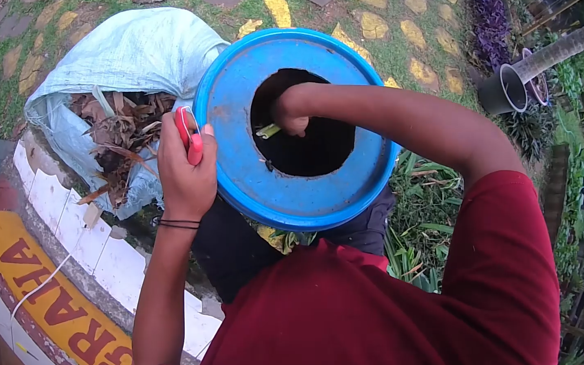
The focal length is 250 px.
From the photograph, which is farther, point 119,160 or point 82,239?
point 82,239

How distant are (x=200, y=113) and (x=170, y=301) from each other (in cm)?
25.9

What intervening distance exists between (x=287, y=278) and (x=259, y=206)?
6.18 inches

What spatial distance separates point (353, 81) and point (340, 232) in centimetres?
35.9

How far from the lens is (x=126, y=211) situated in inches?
21.48

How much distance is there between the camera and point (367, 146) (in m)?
0.370

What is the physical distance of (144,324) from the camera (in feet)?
0.880

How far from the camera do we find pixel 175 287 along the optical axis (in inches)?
11.46

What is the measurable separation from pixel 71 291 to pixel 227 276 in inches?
35.95

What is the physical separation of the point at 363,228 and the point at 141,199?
548mm

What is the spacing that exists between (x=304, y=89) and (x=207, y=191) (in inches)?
7.19

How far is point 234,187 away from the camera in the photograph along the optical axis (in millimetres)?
303

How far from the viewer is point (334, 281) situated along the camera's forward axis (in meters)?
0.331

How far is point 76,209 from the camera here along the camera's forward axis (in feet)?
2.661

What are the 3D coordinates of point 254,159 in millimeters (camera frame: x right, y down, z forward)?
(-49, -29, 324)

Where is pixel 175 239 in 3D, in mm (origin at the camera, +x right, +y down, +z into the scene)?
(-143, 72, 281)

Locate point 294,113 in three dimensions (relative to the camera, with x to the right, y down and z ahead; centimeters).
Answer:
(0.4, -9.6, 33.9)

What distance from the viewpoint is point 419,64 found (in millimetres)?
1343

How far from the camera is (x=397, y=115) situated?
0.243 meters

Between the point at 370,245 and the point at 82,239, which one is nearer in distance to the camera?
the point at 370,245
